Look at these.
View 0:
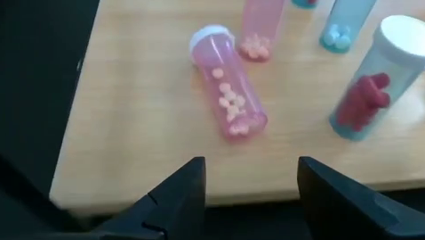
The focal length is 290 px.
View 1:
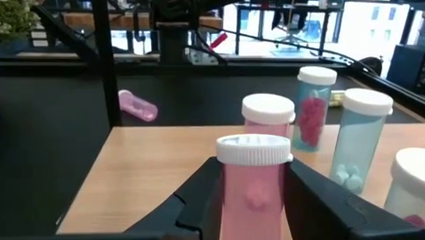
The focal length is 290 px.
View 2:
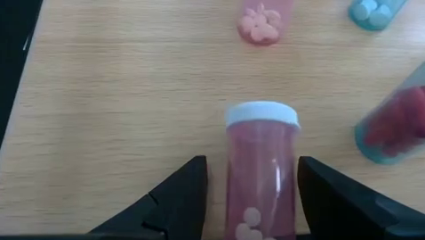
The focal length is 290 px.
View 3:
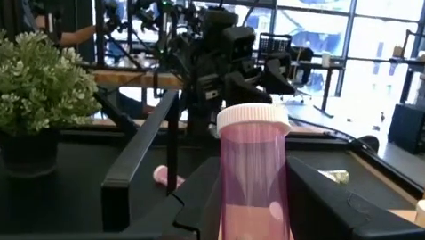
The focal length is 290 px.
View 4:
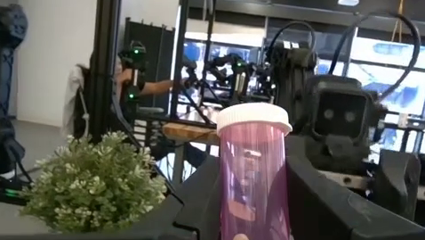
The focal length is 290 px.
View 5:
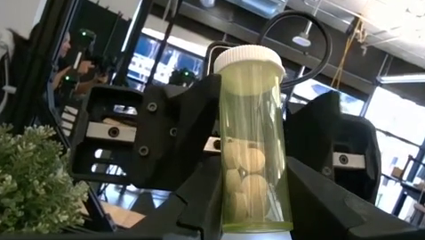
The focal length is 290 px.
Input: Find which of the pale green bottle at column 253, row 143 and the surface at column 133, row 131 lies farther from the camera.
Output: The surface at column 133, row 131 is the more distant one.
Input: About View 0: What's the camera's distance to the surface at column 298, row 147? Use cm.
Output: The camera is 15.9 cm from the surface at column 298, row 147.
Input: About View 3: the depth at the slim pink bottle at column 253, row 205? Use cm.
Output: Approximately 8.9 cm.
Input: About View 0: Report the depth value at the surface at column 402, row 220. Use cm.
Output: It's about 6.1 cm away.
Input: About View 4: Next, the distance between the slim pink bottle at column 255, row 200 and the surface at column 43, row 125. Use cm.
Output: Somewhere around 459.4 cm.
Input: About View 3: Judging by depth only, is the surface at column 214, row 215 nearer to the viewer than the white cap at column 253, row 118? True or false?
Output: True
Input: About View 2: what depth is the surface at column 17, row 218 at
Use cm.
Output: About 10.0 cm.
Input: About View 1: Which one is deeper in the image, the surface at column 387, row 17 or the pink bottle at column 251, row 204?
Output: It would be the surface at column 387, row 17.
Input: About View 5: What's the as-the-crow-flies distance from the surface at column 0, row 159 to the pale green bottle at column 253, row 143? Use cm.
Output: My estimate is 37.3 cm.
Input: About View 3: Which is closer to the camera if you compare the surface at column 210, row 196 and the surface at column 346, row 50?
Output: The closer one is the surface at column 210, row 196.
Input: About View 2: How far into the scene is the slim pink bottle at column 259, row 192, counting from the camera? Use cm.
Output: Around 9.1 cm.
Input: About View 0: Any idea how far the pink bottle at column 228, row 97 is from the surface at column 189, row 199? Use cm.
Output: approx 10.2 cm
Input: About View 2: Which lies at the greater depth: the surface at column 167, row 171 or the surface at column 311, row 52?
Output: Probably the surface at column 311, row 52.
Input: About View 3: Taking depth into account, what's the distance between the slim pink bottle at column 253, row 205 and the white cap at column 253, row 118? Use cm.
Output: My estimate is 2.8 cm.
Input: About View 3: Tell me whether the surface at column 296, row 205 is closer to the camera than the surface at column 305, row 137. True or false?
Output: True
